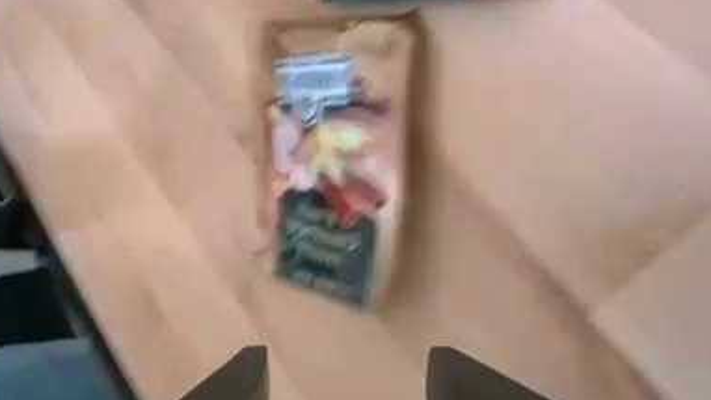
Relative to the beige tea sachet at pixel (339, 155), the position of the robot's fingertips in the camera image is lower.
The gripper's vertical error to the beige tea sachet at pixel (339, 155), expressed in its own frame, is 0.028 m up.
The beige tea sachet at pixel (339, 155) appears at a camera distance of 0.156 m.
